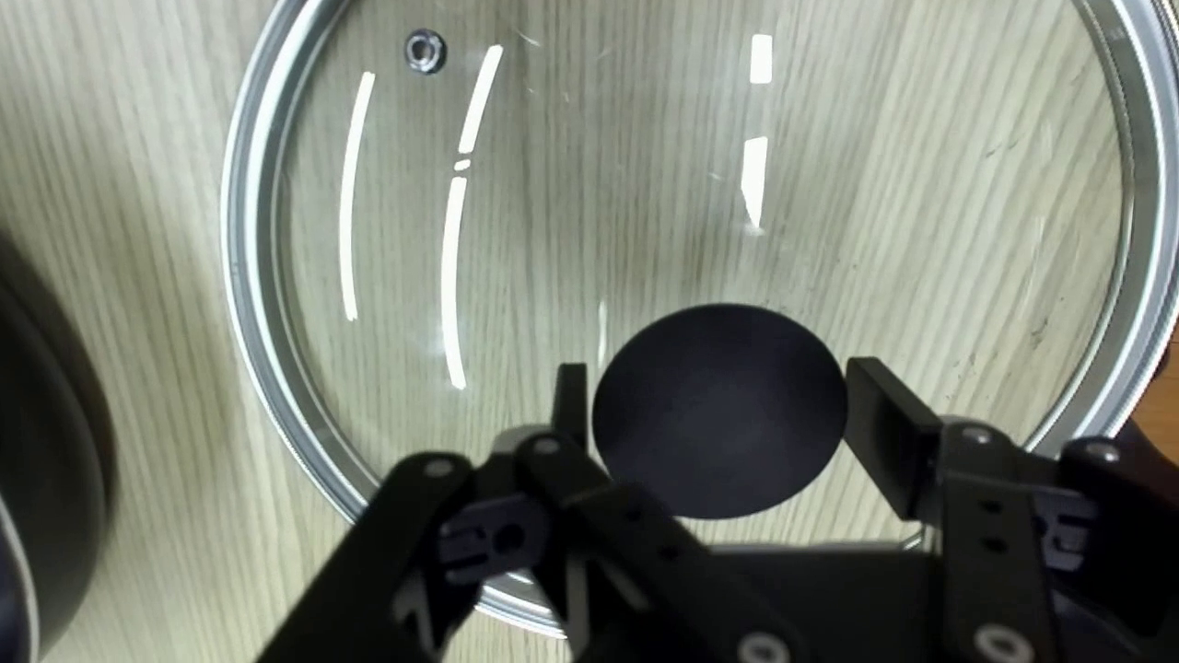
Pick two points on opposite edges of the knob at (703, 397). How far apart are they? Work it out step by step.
True size ≈ 5.5 cm
Edges: (623, 346), (820, 473)
Size in pixels = √((820 − 623)² + (473 − 346)²) = 234 px
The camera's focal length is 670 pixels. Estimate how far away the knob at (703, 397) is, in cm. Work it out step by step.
Depth = focal length × true size / size in pixels = 670 × 5.5 / 234 = 15.7 cm
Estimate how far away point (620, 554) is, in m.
0.084
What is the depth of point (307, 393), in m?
0.227
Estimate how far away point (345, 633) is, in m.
0.078
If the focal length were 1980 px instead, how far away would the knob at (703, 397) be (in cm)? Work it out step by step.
Depth = focal length × true size / size in pixels = 1980 × 5.5 / 234 = 46.5 cm
